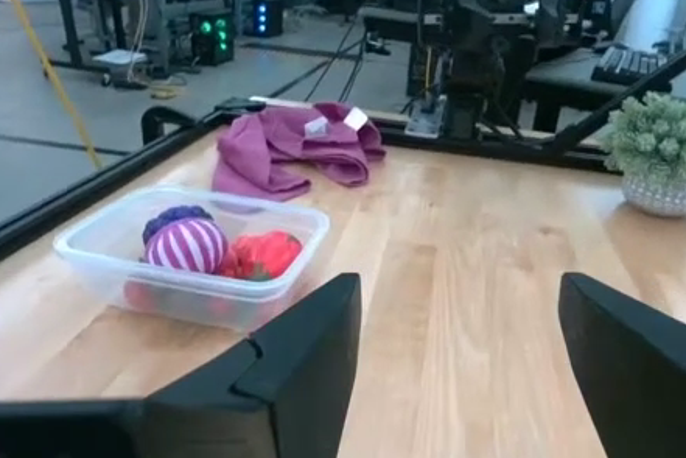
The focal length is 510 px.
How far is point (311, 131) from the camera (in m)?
0.636
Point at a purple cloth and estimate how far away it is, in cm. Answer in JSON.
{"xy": [268, 142], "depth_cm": 66.1}
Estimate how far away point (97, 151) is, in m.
2.755
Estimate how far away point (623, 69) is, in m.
1.053
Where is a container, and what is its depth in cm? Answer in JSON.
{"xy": [185, 295], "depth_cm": 33.8}
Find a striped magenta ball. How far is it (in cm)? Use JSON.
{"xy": [189, 245], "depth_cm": 34.6}
